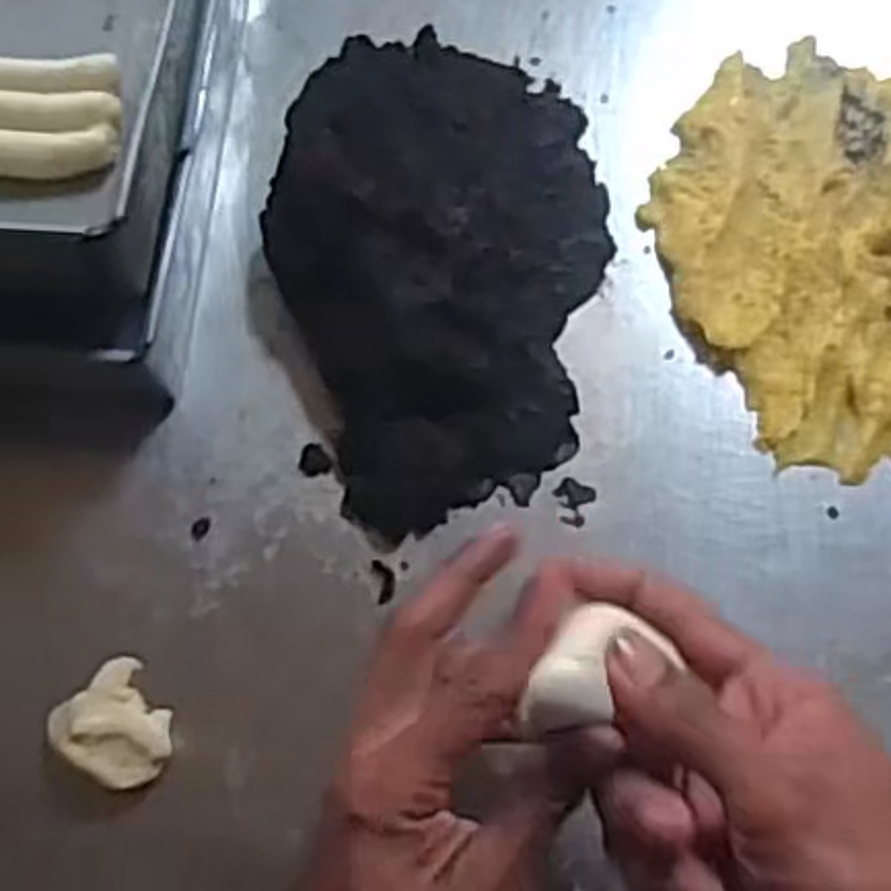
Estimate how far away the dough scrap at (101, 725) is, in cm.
45.2
